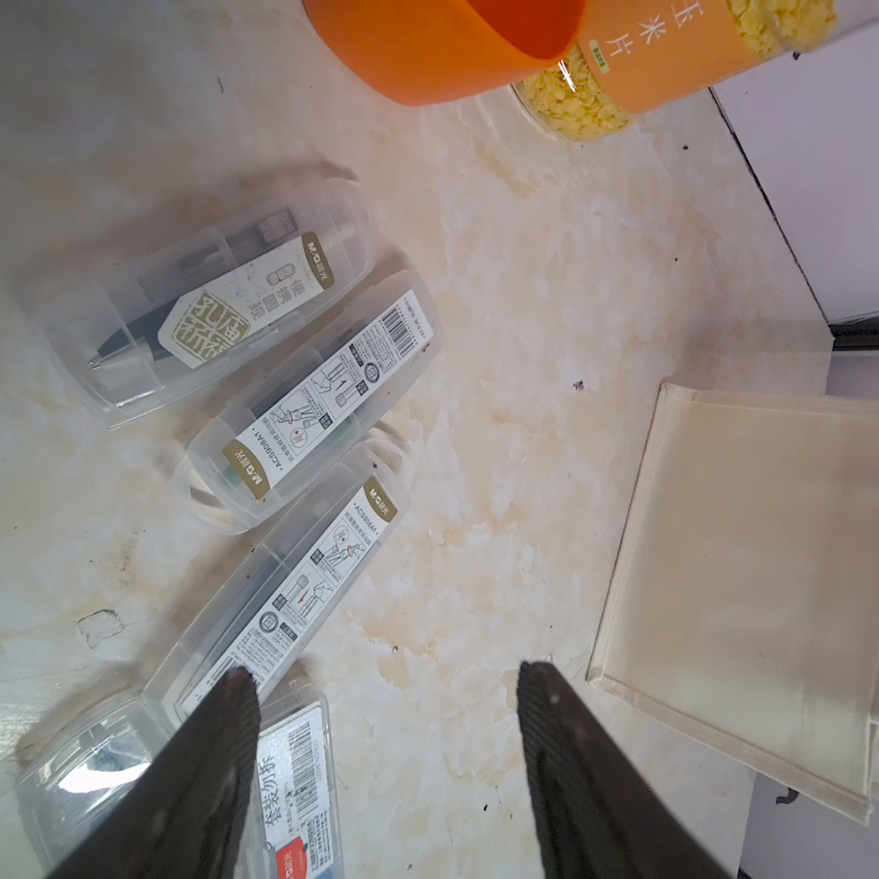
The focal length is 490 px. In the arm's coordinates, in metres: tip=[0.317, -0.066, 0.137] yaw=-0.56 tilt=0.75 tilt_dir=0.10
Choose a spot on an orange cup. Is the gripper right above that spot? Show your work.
Orange cup: pixel (428, 50)
Going straight down, the gripper lands at: (197, 547)
Error right in the picture: about 0.072 m
Error up in the picture: about 0.177 m
Picture right, in the arm's axes = (cos(yaw), sin(yaw)) = (cos(-0.56), sin(-0.56)) = (0.847, -0.531)
Picture up, in the arm's axes = (-sin(yaw), cos(yaw)) = (0.531, 0.847)
Move = error right * picture right + error up * picture up = 0.072 * (0.847, -0.531) + 0.177 * (0.531, 0.847) = (0.155, 0.112) m
Target = tip + move = (0.317, -0.066) + (0.155, 0.112) = (0.472, 0.046) m
Length of the move = sqrt(0.155^2 + 0.112^2) = 0.191 m
Lined up (within 0.02 m)? 0.191 >= 0.02, so no
